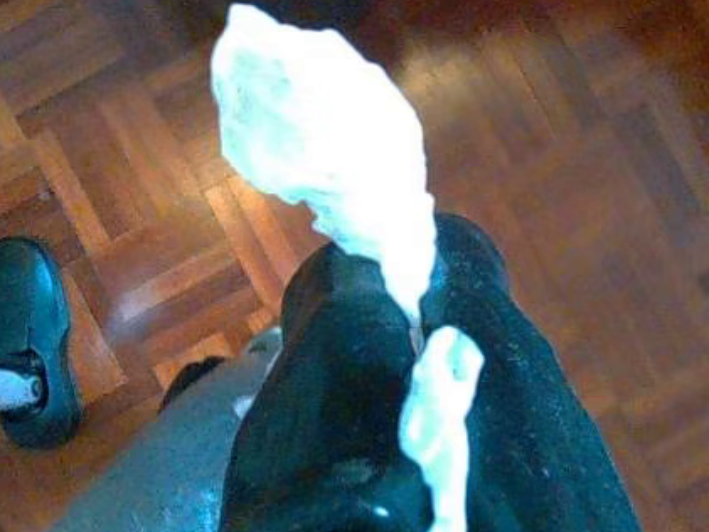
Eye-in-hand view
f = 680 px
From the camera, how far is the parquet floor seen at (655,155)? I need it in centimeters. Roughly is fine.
About 64 centimetres
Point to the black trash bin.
The camera can't see the black trash bin from here.
